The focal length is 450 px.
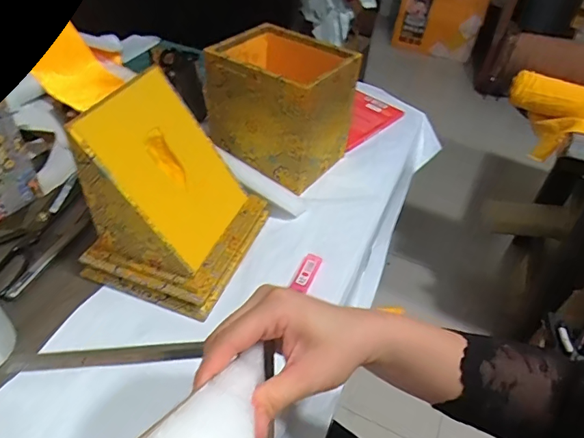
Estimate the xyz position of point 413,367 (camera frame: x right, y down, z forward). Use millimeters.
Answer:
(93, 114, 345)

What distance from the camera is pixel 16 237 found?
576 millimetres

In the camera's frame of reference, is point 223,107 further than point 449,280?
No

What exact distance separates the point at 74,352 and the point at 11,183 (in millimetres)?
271

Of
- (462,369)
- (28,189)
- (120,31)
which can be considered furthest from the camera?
(120,31)

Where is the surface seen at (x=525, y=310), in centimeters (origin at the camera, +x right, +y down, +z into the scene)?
(76.3, 29.8, 147.0)

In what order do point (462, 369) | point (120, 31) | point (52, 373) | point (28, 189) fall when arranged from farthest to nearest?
point (120, 31)
point (28, 189)
point (52, 373)
point (462, 369)

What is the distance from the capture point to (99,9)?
138.3cm

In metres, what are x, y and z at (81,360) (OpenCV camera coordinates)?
(-0.221, 0.148, 0.472)

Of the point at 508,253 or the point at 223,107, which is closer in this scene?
the point at 223,107

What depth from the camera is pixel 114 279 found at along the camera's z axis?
53.6 centimetres

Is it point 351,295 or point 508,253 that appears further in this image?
point 508,253

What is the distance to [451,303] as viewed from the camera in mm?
1518

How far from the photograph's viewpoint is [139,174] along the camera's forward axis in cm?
50.4

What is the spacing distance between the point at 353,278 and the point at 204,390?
39.9 cm

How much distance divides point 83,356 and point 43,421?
0.07 m

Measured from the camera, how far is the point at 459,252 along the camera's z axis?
1527 mm

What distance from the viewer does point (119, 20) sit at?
4.603ft

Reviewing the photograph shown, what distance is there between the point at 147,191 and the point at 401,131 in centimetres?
52.3

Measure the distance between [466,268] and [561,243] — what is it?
0.964ft

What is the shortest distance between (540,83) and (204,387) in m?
0.89

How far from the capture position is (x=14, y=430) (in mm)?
414

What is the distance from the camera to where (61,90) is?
82.7 cm
